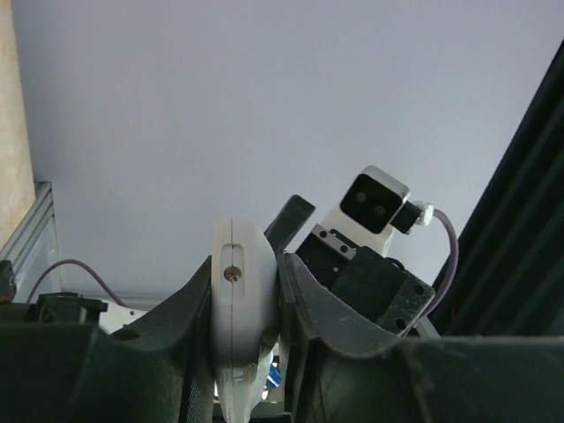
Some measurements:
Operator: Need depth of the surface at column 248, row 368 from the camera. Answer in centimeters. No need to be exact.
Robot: 11 centimeters
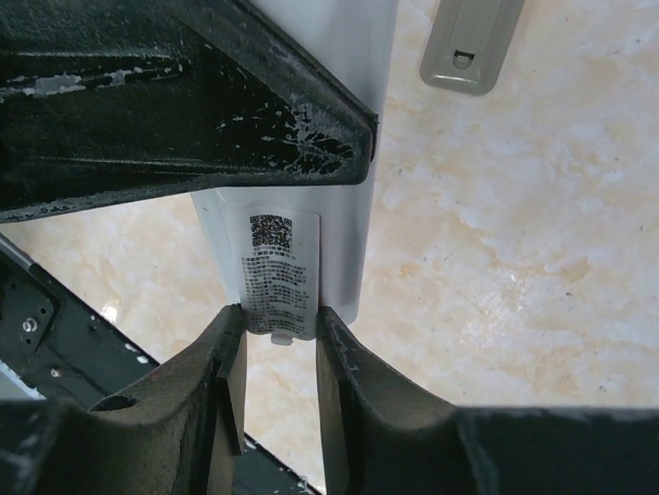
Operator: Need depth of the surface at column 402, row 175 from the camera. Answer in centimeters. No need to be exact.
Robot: 33 centimeters
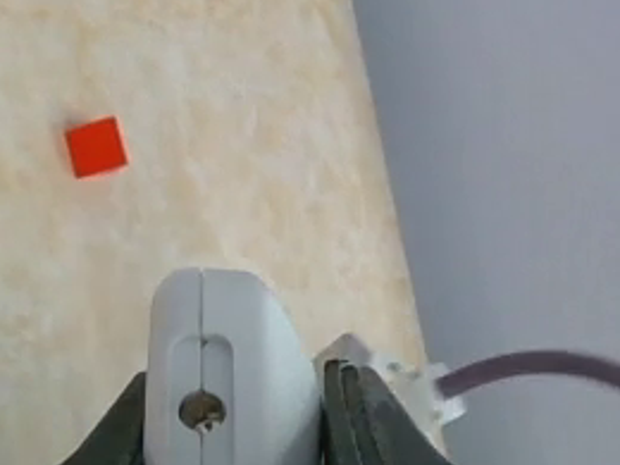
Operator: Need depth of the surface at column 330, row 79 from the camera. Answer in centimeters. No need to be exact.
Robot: 82 centimeters
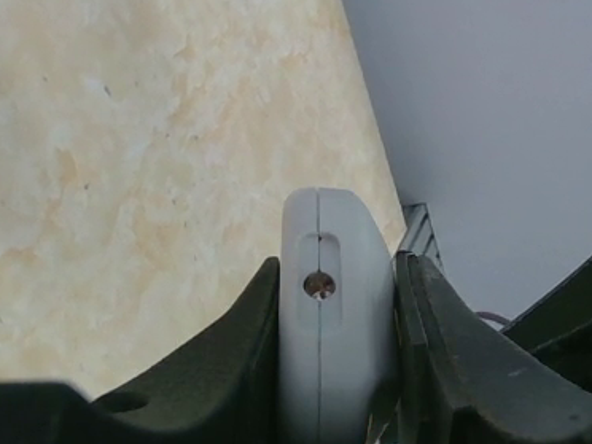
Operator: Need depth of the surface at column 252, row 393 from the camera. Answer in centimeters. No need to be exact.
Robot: 8 centimeters
